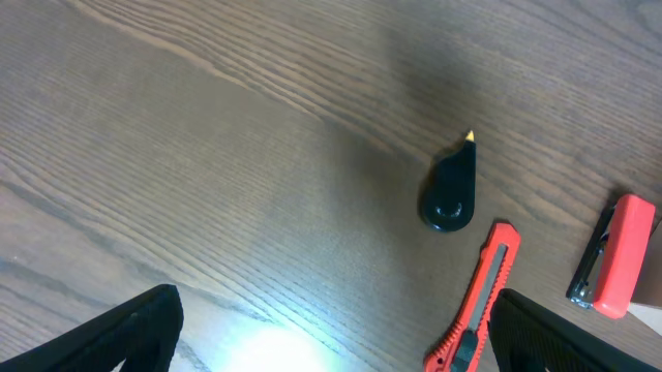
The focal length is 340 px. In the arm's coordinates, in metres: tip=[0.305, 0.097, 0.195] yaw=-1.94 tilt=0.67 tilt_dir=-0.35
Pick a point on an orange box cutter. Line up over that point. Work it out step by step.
Orange box cutter: at (456, 355)
Where the gripper would land: (334, 274)
Offset right in the image ≈ 0.101 m
Offset up in the image ≈ -0.064 m
Image right, in the arm's axes = (cos(yaw), sin(yaw)) = (cos(-1.94), sin(-1.94)) = (-0.361, -0.933)
Image up, in the arm's axes = (-sin(yaw), cos(yaw)) = (0.933, -0.361)
Move = offset right × image right + offset up × image up = 0.101 × (-0.361, -0.933) + (-0.064) × (0.933, -0.361) = (-0.096, -0.071) m
New position = tip + move = (0.305, 0.097) + (-0.096, -0.071) = (0.209, 0.026) m
Length of the move = √((-0.096)² + (-0.071)²) = 0.119 m
Lined up before the move (within 0.02 m)? 0.119 ≥ 0.02, so no
